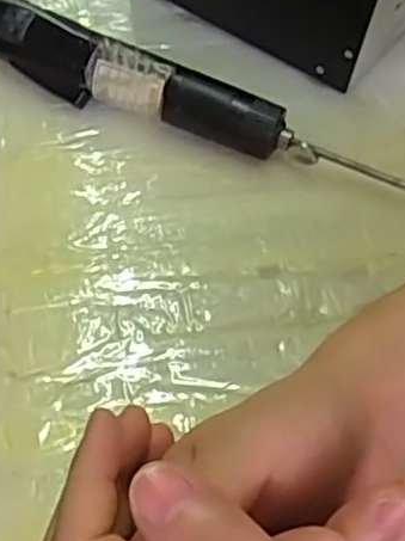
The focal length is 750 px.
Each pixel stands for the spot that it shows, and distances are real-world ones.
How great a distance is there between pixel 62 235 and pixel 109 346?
74 millimetres

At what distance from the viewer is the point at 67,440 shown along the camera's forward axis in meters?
0.34

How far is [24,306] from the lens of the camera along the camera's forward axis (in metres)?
0.38

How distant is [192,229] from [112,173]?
0.06 m

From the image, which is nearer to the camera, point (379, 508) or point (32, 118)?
point (379, 508)

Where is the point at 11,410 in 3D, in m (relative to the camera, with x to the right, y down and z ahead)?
(-0.088, 0.065, 0.345)

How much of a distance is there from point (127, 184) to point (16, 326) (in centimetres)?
10.9

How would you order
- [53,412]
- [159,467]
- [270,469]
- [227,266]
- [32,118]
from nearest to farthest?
[159,467] < [270,469] < [53,412] < [227,266] < [32,118]

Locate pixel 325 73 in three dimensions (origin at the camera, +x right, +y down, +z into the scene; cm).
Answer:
(8.0, -12.9, 48.9)

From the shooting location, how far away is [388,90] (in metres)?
0.50

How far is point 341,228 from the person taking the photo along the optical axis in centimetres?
42.9

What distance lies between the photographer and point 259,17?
1.611ft

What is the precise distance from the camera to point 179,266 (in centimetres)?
40.0

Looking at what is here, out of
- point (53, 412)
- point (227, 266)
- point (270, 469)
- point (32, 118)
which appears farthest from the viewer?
point (32, 118)

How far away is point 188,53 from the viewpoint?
1.658 feet

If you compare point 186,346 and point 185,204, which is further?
point 185,204

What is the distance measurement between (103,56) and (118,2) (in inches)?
4.25

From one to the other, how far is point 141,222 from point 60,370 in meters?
0.10

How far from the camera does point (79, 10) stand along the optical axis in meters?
0.52

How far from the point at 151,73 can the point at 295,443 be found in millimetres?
275

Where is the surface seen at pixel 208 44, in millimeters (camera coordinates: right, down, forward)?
(4, -154, 512)

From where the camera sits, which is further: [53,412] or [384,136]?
[384,136]

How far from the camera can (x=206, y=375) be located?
0.36m
